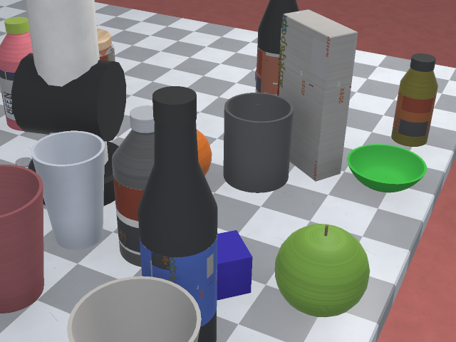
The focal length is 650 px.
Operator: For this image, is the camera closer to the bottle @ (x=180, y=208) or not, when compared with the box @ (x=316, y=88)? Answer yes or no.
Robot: yes
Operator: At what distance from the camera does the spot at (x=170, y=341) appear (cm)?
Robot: 49.6 cm
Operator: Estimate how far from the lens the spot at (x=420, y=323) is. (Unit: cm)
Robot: 145.4 cm
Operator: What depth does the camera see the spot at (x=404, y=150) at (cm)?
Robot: 80.1 cm
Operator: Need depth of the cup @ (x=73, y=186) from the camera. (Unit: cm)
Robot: 61.8 cm
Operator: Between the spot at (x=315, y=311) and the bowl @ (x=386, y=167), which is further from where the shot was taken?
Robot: the bowl @ (x=386, y=167)
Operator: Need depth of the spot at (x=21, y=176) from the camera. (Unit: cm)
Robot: 59.1 cm
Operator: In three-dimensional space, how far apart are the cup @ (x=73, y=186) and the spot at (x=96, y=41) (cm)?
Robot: 16.1 cm
